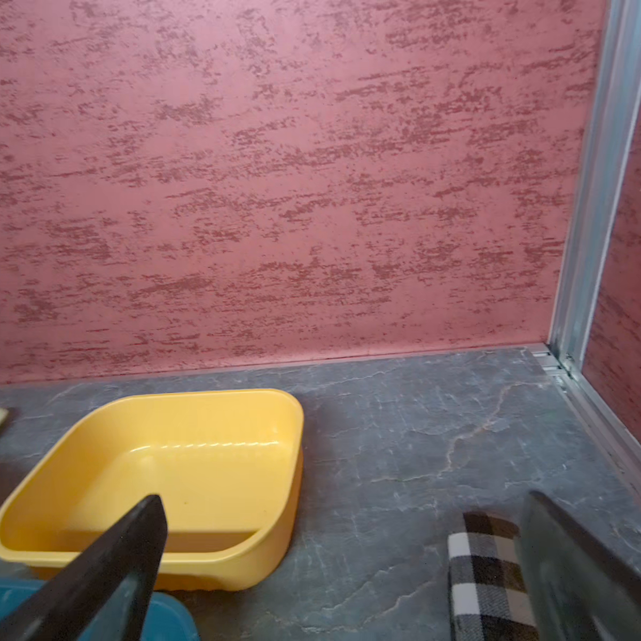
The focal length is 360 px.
With depth held fixed, what translation aligns the gripper with the plaid case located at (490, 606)?
Answer:
Right by 3.7 inches, then down by 6.3 inches
How far forward is the plaid case, measured from the fingertips along where the gripper points?
Answer:
About 2.4 inches
